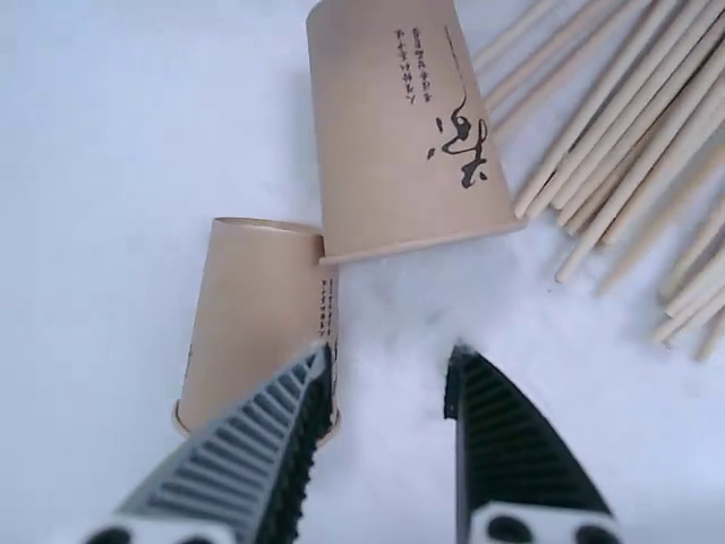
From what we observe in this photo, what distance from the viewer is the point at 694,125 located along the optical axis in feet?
0.593

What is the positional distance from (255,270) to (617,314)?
143 millimetres

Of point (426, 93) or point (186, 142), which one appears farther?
point (186, 142)

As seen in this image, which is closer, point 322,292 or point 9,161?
point 322,292

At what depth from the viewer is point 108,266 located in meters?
0.279

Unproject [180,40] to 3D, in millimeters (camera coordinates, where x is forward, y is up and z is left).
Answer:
(237, 107, 84)

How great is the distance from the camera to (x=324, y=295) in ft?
0.648

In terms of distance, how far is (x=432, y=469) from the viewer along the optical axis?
246 millimetres

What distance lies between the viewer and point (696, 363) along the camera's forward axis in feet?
0.657

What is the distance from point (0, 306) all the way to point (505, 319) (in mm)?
295

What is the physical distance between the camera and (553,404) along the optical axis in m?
0.221

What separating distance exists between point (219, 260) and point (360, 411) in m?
0.107

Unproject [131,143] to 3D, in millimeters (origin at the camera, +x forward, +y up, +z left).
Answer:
(257, 65, 115)

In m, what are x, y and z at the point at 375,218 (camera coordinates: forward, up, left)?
(0.158, 0.017, -0.004)

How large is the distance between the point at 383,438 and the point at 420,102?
162 millimetres

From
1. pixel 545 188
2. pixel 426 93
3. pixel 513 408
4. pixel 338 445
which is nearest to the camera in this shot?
pixel 513 408

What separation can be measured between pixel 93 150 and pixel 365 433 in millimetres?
200

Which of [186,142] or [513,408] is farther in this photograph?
[186,142]

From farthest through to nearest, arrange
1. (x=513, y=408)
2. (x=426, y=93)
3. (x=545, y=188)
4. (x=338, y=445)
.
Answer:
(x=338, y=445), (x=545, y=188), (x=426, y=93), (x=513, y=408)

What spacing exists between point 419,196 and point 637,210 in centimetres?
9.3

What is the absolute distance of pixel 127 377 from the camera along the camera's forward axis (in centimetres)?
29.2

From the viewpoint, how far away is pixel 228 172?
24.5 cm

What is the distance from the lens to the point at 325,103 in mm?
170
